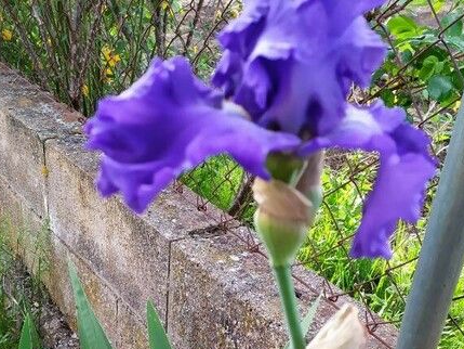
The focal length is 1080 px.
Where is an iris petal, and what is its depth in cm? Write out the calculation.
Location: (171, 132)
Opposite edges: (89, 141), (296, 137)
Span in the image = √((296 - 89)² + (141 - 137)²) = 207 px
Actual span ≈ 7.2 cm
Depth = focal length × actual span / span in the image = 1080 × 7.2 / 207 = 37.6 cm
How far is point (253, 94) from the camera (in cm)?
38.9
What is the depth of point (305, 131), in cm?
39.7
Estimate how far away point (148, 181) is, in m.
0.378
